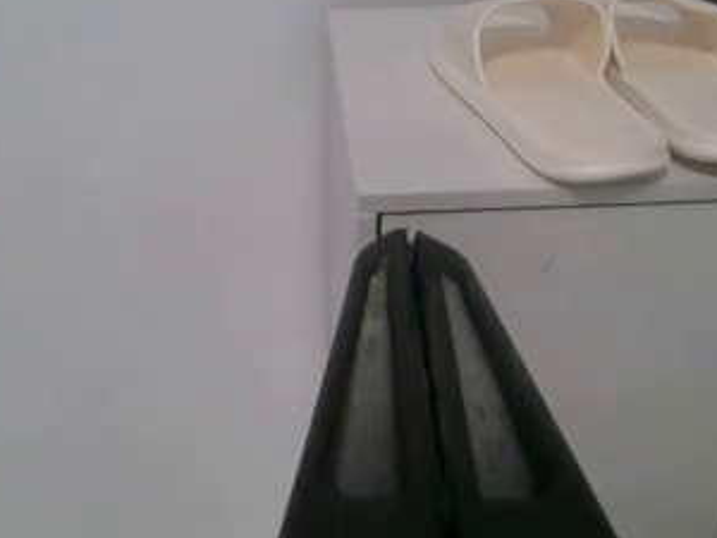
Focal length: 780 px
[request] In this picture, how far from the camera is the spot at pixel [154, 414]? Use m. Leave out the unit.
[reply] 0.716
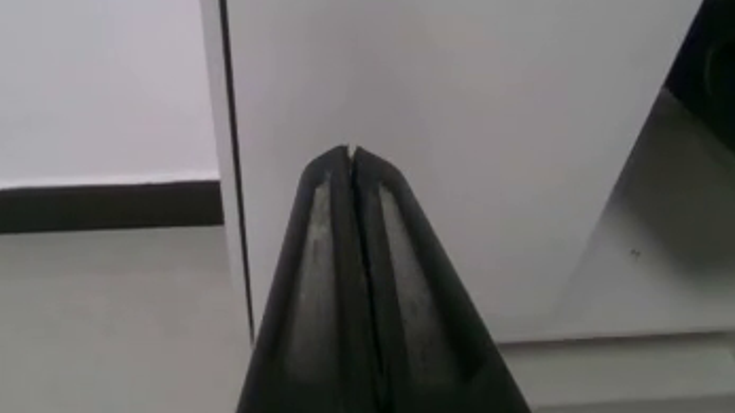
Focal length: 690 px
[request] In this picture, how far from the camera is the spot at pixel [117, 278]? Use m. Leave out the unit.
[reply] 0.647
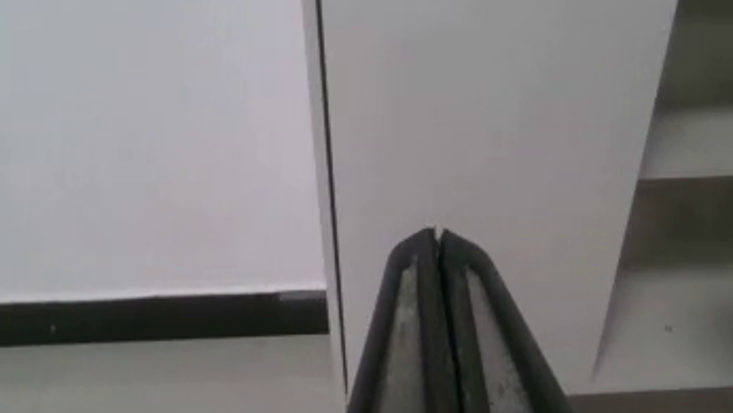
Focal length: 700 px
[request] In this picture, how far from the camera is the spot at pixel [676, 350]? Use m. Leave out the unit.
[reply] 0.645
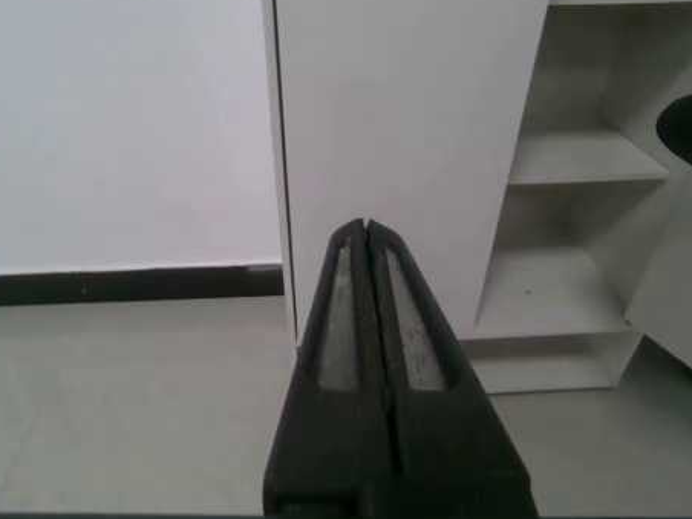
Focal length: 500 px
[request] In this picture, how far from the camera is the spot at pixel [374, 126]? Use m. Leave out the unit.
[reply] 0.449
